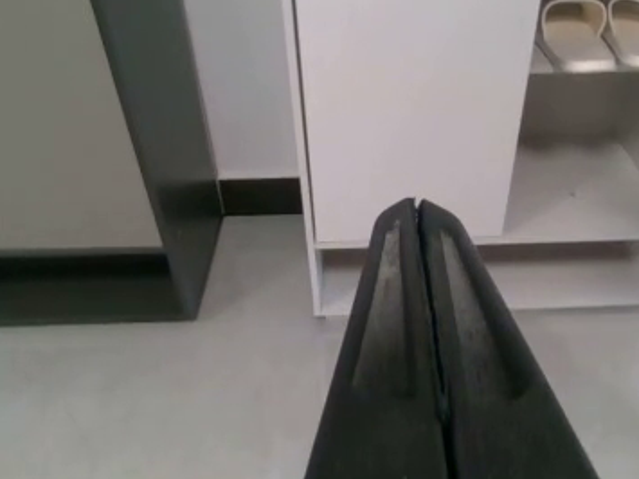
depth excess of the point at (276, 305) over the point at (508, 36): 32 cm
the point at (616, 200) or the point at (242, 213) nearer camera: The point at (616, 200)
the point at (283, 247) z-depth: 107 cm
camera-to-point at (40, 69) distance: 70 cm
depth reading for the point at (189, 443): 80 cm
